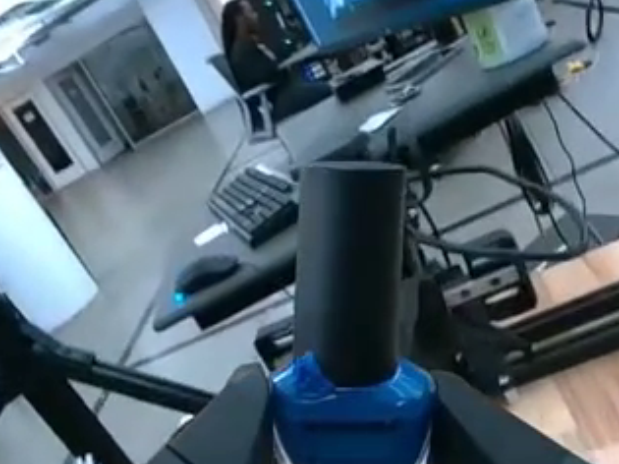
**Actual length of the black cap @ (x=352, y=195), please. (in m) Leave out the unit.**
0.031

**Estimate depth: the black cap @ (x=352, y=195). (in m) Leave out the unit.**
0.084

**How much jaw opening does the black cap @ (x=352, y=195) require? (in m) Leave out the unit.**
0.014

